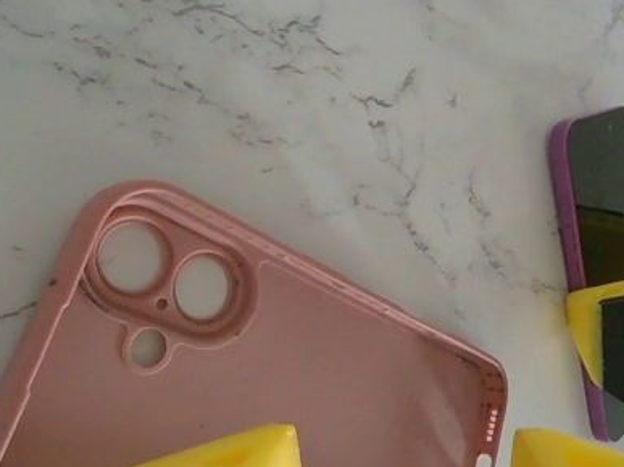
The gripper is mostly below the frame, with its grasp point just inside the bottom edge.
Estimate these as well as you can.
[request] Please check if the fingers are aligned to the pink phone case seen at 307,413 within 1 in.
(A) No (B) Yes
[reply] (A) No
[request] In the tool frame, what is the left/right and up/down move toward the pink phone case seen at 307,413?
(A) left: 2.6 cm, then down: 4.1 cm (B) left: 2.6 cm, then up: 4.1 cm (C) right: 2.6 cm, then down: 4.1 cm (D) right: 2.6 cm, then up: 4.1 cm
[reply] (A) left: 2.6 cm, then down: 4.1 cm
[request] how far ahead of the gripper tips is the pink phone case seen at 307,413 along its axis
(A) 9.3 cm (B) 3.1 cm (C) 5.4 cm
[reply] (C) 5.4 cm
